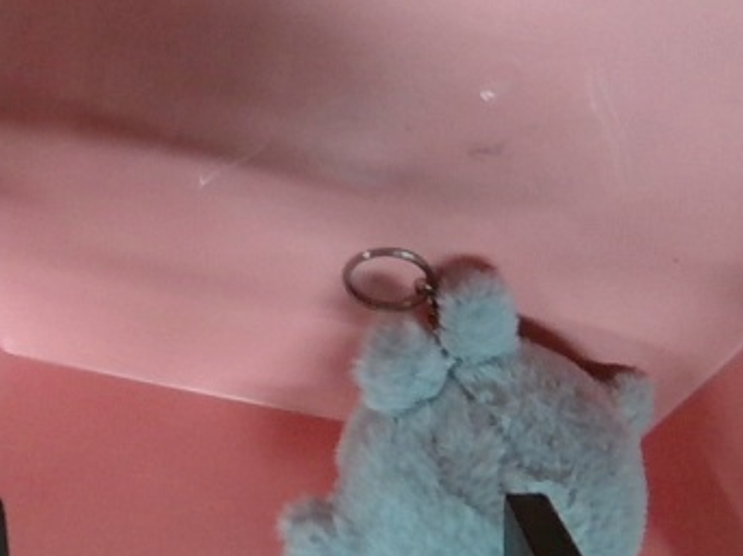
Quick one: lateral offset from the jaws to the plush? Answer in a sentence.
Compared with the fingertips, the plush sits off to the side by 2.1 inches right.

